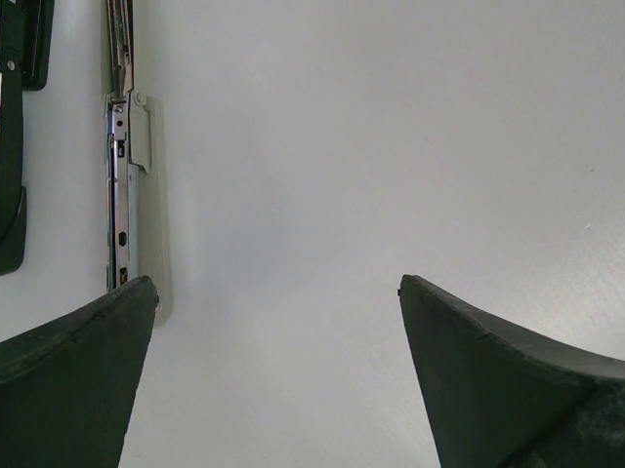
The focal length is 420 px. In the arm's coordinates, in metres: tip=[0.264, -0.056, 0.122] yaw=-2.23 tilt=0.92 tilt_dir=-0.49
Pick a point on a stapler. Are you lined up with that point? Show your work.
Stapler: pixel (13, 21)
Going straight down, the gripper lands at: (319, 267)
Error right in the picture ≈ -0.192 m
Error up in the picture ≈ 0.160 m
Picture right, in the arm's axes = (cos(yaw), sin(yaw)) = (cos(-2.23), sin(-2.23)) = (-0.612, -0.790)
Picture up, in the arm's axes = (-sin(yaw), cos(yaw)) = (0.790, -0.612)
Move = error right · picture right + error up · picture up = -0.192 · (-0.612, -0.790) + 0.160 · (0.790, -0.612) = (0.244, 0.054) m
New position = tip + move = (0.264, -0.056) + (0.244, 0.054) = (0.508, -0.002) m
Distance to move = √(0.244² + 0.054²) = 0.250 m
Lined up (within 0.02 m)? 0.250 ≥ 0.02, so no
